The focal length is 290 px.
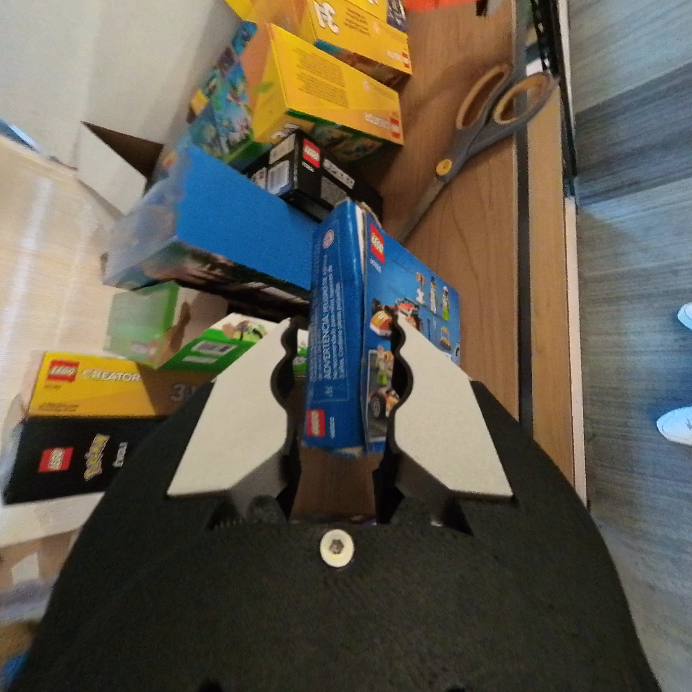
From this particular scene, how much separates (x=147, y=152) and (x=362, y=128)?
387 mm

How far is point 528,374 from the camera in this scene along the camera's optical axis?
27.3cm

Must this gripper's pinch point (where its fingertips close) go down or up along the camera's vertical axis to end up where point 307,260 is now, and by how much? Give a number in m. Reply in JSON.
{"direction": "up", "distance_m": 0.073}

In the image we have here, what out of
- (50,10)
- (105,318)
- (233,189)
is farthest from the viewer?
(105,318)

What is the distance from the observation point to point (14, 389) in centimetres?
45.4

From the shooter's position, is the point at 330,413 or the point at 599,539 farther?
the point at 330,413

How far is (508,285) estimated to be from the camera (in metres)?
0.255

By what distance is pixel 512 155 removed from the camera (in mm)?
272

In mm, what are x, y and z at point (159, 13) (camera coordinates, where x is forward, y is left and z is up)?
(329, 212, 377)

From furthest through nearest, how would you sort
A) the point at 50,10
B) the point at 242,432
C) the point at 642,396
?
the point at 642,396
the point at 50,10
the point at 242,432

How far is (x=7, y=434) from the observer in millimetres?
289

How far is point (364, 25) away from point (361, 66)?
3.8 cm

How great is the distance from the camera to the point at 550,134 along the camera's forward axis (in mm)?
732

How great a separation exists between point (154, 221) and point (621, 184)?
1.621m

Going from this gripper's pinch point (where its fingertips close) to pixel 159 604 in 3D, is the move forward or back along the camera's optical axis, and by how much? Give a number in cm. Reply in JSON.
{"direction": "back", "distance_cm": 10.9}

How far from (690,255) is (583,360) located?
46.3 centimetres

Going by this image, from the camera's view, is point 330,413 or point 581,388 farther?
point 581,388

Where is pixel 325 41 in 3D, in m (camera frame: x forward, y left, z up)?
(0.265, 0.019, 0.277)

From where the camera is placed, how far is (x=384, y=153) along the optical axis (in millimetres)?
381

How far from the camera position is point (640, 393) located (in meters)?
1.015

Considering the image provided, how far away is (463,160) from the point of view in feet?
0.984

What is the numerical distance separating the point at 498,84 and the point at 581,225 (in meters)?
1.264

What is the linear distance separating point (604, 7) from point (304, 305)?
2.081 m

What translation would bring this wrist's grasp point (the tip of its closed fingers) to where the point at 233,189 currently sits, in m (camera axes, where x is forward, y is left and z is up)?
(0.084, 0.091, 0.113)

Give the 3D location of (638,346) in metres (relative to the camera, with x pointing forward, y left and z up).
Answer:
(1.038, -1.046, -0.001)

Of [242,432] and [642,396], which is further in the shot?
[642,396]

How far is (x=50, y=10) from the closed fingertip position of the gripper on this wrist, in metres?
0.504
